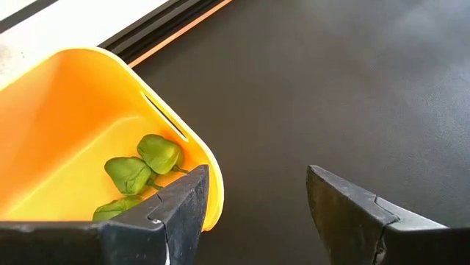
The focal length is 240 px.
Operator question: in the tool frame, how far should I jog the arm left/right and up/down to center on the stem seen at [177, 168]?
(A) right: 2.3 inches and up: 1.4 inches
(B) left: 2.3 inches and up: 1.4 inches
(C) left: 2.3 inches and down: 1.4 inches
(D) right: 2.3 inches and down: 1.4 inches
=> (C) left: 2.3 inches and down: 1.4 inches
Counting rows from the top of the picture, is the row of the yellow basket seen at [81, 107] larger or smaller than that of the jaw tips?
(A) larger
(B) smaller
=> (B) smaller
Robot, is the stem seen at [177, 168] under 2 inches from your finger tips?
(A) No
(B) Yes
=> (A) No
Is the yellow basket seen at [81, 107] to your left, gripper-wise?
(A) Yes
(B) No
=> (A) Yes
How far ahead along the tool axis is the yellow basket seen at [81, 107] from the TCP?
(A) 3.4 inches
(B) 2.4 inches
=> (A) 3.4 inches
